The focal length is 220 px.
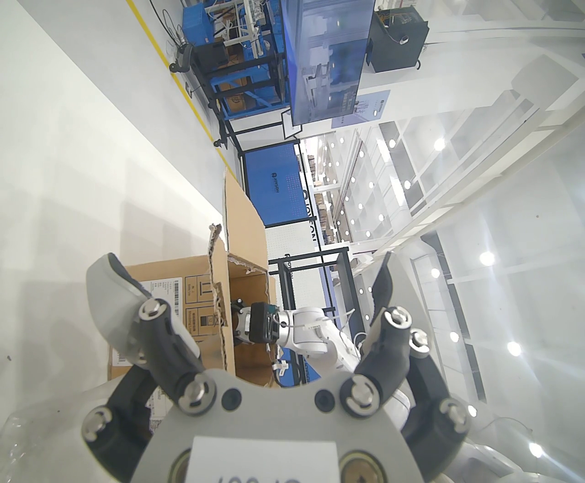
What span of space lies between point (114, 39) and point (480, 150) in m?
6.203

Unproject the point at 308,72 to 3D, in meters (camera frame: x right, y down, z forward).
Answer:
(0.306, -1.819, 2.226)

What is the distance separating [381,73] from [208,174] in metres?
2.962

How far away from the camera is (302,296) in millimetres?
3299

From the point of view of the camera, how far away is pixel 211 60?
2.080m

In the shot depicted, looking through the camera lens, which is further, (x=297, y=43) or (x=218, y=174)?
(x=218, y=174)

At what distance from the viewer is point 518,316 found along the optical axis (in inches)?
154.35

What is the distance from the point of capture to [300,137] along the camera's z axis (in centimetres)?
365.3

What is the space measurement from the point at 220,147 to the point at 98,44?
6.299 feet

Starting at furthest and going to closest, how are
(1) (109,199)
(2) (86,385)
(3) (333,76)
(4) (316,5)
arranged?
(3) (333,76) → (4) (316,5) → (1) (109,199) → (2) (86,385)

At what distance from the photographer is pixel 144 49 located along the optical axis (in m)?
1.500

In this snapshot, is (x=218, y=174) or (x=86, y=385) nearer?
(x=86, y=385)

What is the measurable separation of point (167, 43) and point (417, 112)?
3.874 m

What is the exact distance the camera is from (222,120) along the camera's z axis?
2.883 metres

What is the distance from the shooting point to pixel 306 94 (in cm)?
245.3

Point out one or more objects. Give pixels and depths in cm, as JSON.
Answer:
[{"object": "blue panel", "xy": [269, 186], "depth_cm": 374.7}, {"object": "large screen", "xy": [329, 59], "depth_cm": 213.4}, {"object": "black box", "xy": [398, 39], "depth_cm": 266.5}]

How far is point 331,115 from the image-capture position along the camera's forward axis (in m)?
2.796

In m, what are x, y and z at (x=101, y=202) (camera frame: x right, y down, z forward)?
(-0.238, -0.057, 0.283)
